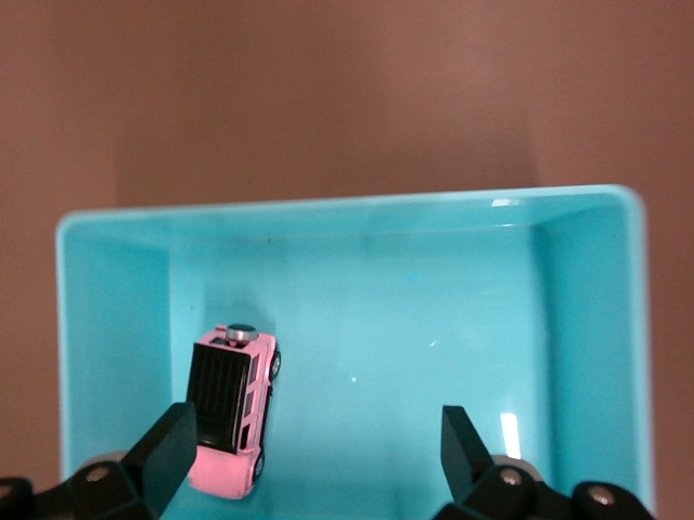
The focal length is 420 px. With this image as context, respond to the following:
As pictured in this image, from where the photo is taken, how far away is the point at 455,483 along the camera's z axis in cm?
12.5

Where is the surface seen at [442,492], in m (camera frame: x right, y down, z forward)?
(0.067, 0.166, 0.298)

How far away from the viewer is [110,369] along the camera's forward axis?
26.8cm

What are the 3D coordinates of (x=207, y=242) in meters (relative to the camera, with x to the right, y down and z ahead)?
(-0.111, -0.015, 0.328)

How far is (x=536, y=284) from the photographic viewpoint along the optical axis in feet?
0.955

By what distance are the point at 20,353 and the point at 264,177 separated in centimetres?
26.3

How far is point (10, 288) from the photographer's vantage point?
360 mm

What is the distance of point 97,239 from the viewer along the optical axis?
26.4 cm

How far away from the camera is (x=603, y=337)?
23.5cm

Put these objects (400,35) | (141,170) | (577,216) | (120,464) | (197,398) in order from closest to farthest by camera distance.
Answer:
(120,464), (577,216), (197,398), (400,35), (141,170)

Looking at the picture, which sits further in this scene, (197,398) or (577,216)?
(197,398)

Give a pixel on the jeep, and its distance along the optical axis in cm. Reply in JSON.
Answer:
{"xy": [234, 410], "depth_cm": 27.1}

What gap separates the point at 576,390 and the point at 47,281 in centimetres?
41.7

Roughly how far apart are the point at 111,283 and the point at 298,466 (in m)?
0.187

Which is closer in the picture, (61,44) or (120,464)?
(120,464)

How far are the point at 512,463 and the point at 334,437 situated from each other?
0.127m

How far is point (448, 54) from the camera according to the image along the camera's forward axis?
30.2cm

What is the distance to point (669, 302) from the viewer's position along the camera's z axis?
278 mm
